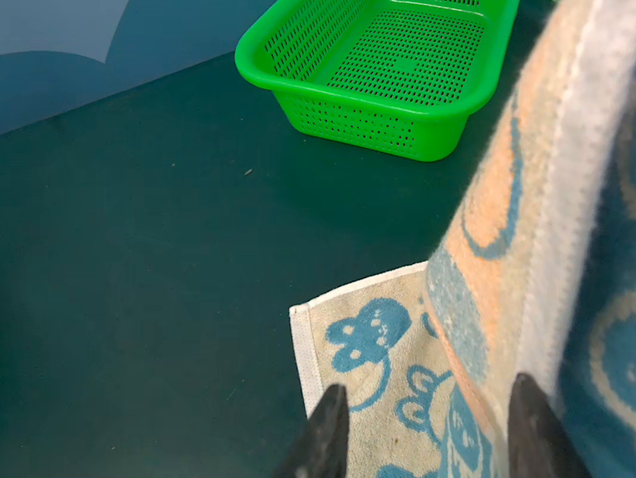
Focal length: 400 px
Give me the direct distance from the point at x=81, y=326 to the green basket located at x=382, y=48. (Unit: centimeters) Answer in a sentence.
The point at x=81, y=326 and the green basket located at x=382, y=48 sit about 44.6cm from each other.
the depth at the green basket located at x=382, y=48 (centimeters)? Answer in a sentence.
From the look of it, the green basket located at x=382, y=48 is 54.3cm from the camera.
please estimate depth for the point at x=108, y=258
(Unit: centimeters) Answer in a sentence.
Relative to the camera, the point at x=108, y=258 sits at a depth of 42.5cm.
